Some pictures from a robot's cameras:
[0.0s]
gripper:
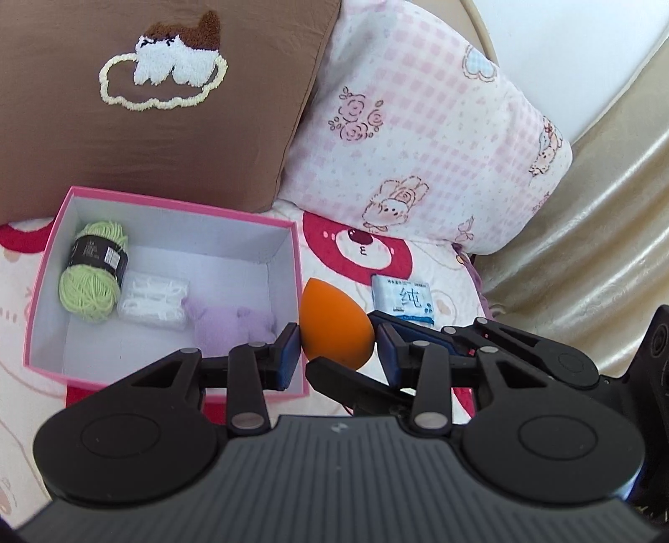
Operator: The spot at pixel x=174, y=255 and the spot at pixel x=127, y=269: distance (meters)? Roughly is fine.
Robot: 0.07
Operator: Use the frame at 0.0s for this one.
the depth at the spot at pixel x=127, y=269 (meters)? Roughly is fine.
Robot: 0.32
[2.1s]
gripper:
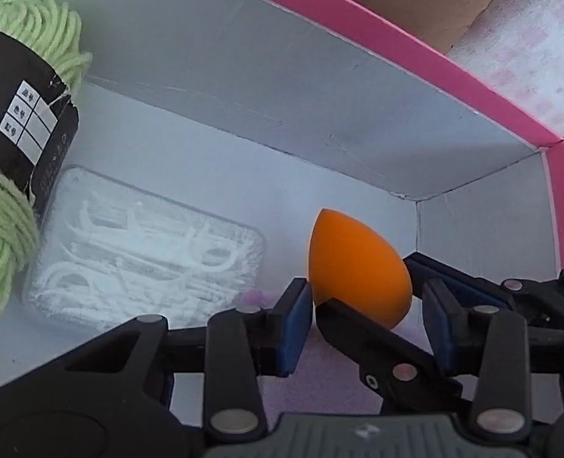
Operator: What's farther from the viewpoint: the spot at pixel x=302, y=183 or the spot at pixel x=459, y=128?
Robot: spot at pixel x=302, y=183
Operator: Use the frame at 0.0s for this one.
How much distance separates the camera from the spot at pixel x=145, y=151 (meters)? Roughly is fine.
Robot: 0.30
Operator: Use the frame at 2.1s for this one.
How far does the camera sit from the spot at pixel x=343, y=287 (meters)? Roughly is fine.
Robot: 0.15
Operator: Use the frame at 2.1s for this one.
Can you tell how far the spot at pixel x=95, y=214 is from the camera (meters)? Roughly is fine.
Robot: 0.16
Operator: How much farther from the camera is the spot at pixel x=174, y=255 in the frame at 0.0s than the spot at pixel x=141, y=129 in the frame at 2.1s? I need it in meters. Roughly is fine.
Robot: 0.18
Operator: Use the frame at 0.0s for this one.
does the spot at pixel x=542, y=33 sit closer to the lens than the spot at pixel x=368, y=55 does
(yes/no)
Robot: no
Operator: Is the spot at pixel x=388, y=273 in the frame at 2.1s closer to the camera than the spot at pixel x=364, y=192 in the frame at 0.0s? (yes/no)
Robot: yes
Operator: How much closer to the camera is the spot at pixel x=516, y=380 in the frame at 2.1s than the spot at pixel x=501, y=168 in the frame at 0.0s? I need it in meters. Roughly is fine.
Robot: 0.46
